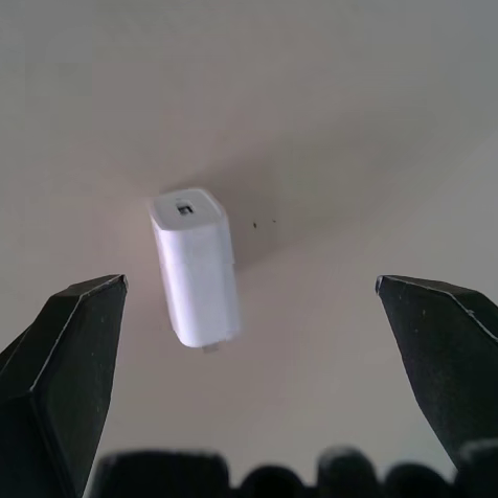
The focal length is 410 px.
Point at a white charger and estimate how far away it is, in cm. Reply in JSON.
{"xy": [189, 221], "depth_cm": 13.8}
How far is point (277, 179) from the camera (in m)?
0.176
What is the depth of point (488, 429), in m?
0.068
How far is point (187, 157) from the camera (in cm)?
15.7
